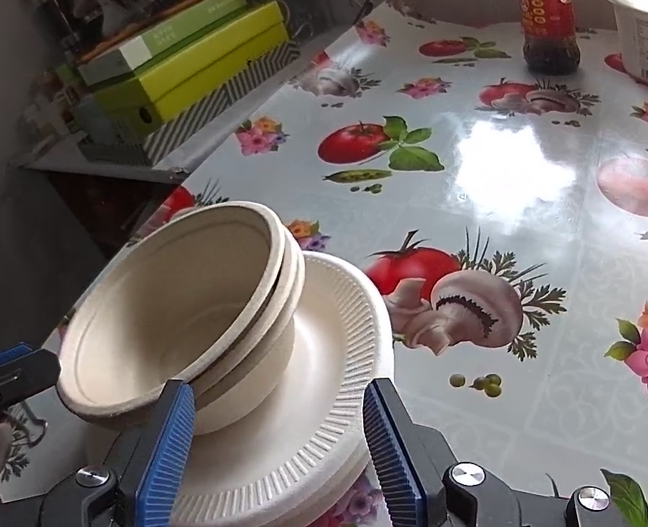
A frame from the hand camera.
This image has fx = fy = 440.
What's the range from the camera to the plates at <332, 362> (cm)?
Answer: In camera coordinates, the plates at <332, 362> have a depth of 20.6 cm.
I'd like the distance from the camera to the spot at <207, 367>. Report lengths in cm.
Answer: The camera is separated from the spot at <207, 367> by 15.2 cm.
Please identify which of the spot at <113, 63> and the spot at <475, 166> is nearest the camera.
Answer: When the spot at <113, 63> and the spot at <475, 166> are compared by distance to the camera, the closer is the spot at <475, 166>.
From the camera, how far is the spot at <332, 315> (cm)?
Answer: Relative to the camera, the spot at <332, 315> sits at a depth of 22.4 cm.
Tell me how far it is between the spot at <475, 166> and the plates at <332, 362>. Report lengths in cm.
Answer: The distance from the spot at <475, 166> to the plates at <332, 362> is 19.7 cm.
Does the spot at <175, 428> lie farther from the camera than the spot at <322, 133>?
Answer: no
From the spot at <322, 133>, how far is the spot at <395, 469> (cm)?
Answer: Measured in 3D, the distance from the spot at <322, 133> to the spot at <395, 469> is 37.9 cm.
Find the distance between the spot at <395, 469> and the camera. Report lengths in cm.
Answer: The distance between the camera and the spot at <395, 469> comes out to 8.6 cm.
